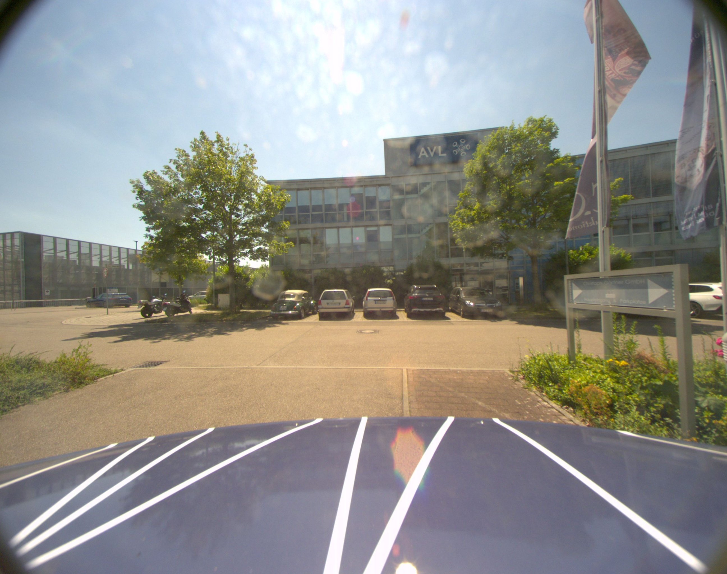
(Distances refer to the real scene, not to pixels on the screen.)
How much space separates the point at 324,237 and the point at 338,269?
3076 millimetres

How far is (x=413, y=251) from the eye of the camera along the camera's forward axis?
79.9 ft

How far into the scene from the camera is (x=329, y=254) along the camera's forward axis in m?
22.7

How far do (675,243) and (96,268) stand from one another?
212ft

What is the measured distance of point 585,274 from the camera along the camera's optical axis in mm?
16535

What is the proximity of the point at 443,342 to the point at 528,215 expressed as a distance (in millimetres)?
8263

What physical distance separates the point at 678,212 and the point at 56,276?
65.6 metres

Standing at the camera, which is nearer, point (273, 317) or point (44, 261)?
point (273, 317)

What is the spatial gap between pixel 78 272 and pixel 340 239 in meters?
39.3

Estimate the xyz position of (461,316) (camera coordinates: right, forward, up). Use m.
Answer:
(4.72, 12.48, -1.29)

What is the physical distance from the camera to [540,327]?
404 inches

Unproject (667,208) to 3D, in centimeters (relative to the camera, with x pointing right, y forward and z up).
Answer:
(2214, 1865, 591)

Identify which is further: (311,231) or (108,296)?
(108,296)

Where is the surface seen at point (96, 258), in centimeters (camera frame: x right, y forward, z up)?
(-3916, 3718, 454)

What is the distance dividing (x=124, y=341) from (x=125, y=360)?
3.02 m

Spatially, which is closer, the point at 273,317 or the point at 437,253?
the point at 273,317

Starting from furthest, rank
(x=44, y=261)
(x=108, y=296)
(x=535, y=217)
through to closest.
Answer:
(x=44, y=261), (x=108, y=296), (x=535, y=217)

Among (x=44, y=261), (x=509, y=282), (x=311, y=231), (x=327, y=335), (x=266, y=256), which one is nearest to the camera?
(x=327, y=335)

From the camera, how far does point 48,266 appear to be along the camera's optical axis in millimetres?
32099

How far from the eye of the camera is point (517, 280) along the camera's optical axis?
18.3 metres

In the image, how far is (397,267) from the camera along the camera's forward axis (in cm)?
2339

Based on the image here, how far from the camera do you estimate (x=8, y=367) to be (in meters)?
4.28

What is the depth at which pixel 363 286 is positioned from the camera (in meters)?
18.3
